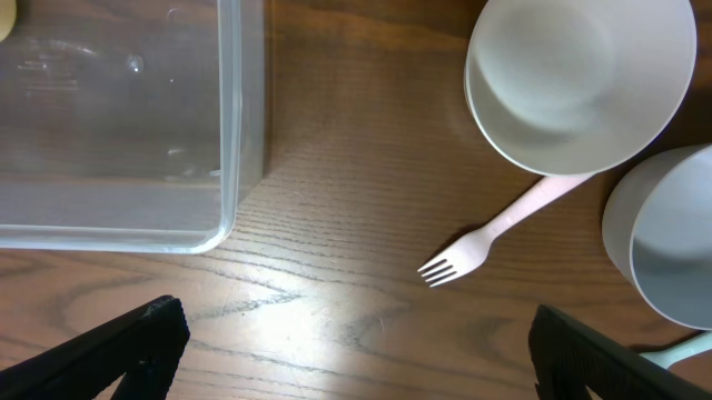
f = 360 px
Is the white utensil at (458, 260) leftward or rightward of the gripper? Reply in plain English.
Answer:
In the photo, the white utensil at (458, 260) is found to the right of the gripper.
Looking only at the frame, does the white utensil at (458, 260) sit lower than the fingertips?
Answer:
No.
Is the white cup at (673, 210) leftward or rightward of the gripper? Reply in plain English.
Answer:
In the photo, the white cup at (673, 210) is found to the right of the gripper.
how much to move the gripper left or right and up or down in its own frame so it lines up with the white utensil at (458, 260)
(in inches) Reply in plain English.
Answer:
The alignment correction needed for the white utensil at (458, 260) in the gripper's own frame is 2.9 in right and 3.0 in down.
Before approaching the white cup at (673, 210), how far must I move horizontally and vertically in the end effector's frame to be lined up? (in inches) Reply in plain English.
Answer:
The alignment correction needed for the white cup at (673, 210) in the gripper's frame is 8.9 in right and 1.6 in down.
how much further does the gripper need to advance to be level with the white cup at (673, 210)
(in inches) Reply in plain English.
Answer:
Projected onto the approach axis, the distance from the fingertips to the white cup at (673, 210) comes to 6.2 in.
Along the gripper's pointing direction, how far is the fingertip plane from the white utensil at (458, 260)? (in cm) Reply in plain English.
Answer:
Along where the gripper points, the separation between its tips and the white utensil at (458, 260) is 14.4 cm.
